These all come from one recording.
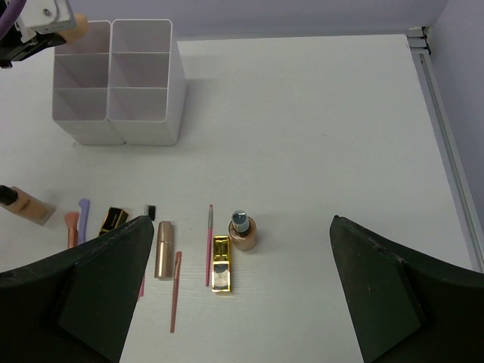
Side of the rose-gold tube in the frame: left.
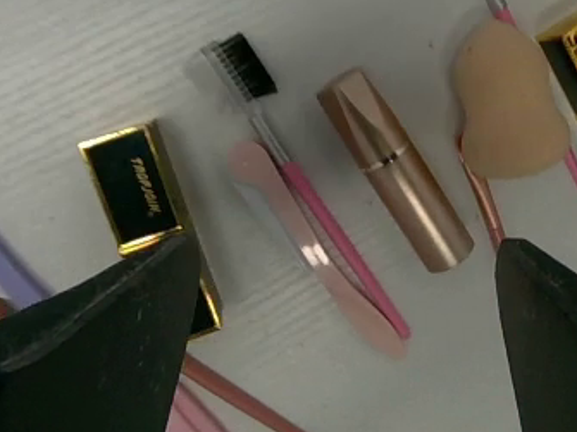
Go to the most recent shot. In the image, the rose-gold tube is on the right.
